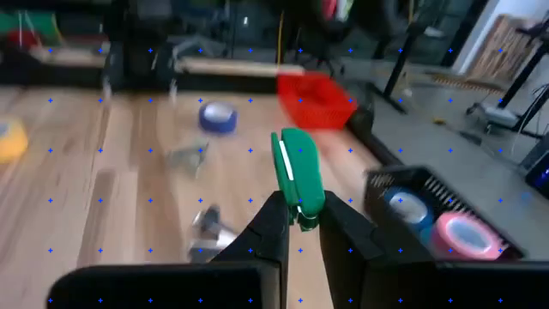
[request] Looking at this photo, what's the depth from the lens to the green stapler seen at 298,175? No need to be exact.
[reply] 10 centimeters.
